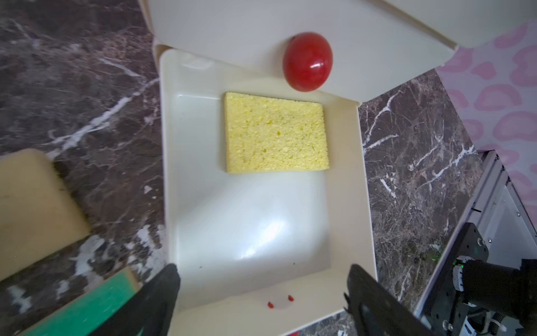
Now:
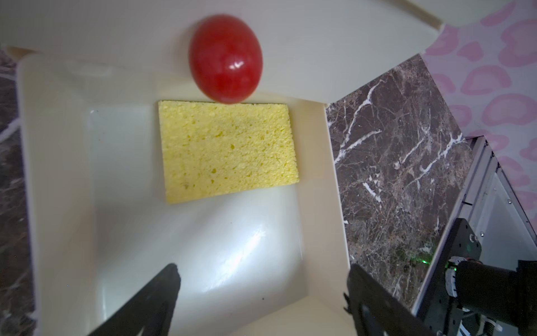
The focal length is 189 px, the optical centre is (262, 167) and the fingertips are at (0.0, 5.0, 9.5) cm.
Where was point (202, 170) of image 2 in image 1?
[256, 149]
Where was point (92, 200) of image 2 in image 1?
[175, 162]
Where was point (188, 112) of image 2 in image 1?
[247, 102]
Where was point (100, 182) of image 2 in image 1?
[181, 149]
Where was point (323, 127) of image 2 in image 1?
[355, 123]
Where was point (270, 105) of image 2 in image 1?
[309, 103]
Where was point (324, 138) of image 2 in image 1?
[355, 132]
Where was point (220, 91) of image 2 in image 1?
[300, 83]
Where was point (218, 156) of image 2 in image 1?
[268, 139]
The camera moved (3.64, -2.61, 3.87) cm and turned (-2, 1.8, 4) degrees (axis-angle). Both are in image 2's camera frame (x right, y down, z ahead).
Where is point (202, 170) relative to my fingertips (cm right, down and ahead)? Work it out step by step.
Same point in image 1: (256, 149)
Lens distortion: small
With the camera's turn undone = (256, 149) rotated by (2, -1.8, -4) degrees = (249, 143)
Shift in x = 249 - 202 = 47 px
Pixels from centre = 249 - 262 = -13 px
Depth = (focal length · move right - pixels from centre · move ahead) / shift = (189 · 3.64 - (-13) · 3.87) / 47 = (687.96 - (-50.31)) / 47 = 738.27 / 47 = 15.7 cm
Right of the camera = (x - centre x) · depth / focal length = (202 - 262) · 15.7 / 189 = -5.0 cm
Down from the camera = (y - centre y) · depth / focal length = (170 - 167) · 15.7 / 189 = 0.2 cm
Offset = (right, down, depth) - fingertips = (-5.0, 0.2, 15.7) - (0.0, 5.0, 9.5) = (-5.0, -4.8, 6.2) cm
Would the fingertips close on that exact spot? no
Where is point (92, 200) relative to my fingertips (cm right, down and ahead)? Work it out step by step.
Same point in image 1: (175, 162)
Lens distortion: small
With the camera's turn undone = (175, 162) rotated by (2, -1.8, -4) degrees = (167, 162)
Shift in x = 167 - 92 = 75 px
Pixels from centre = 167 - 262 = -95 px
Depth = (focal length · move right - pixels from centre · move ahead) / shift = (189 · 3.64 - (-95) · 3.87) / 75 = (687.96 - (-367.65)) / 75 = 1055.61 / 75 = 14.1 cm
Right of the camera ≈ -12.7 cm
Down from the camera ≈ 2.3 cm
Offset = (right, down, depth) - fingertips = (-12.7, 2.3, 14.1) - (0.0, 5.0, 9.5) = (-12.7, -2.7, 4.6) cm
Would the fingertips close on that exact spot? no
